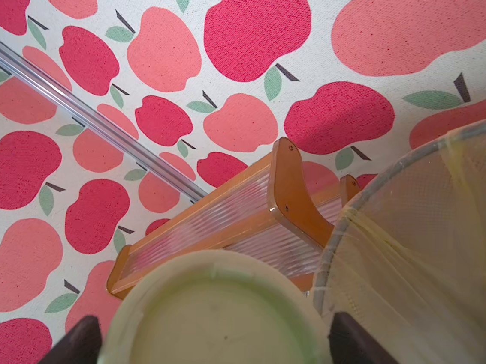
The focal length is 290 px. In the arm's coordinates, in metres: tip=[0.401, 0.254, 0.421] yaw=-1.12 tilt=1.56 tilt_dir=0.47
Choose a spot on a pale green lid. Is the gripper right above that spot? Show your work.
Pale green lid: pixel (216, 359)
Spot straight below the gripper: (223, 338)
Offset right in the picture ≈ -0.004 m
Offset up in the picture ≈ -0.005 m
Picture right, in the arm's axes = (cos(yaw), sin(yaw)) = (cos(-1.12), sin(-1.12)) = (0.436, -0.900)
Picture up, in the arm's axes = (-sin(yaw), cos(yaw)) = (0.900, 0.436)
Move = offset right × picture right + offset up × picture up = -0.004 × (0.436, -0.900) + (-0.005) × (0.900, 0.436) = (-0.006, 0.001) m
Goal = tip + move = (0.401, 0.254) + (-0.006, 0.001) = (0.395, 0.255) m
Length of the move = √((-0.006)² + 0.001²) = 0.006 m
Lined up (within 0.02 m)? 0.006 < 0.02, so yes
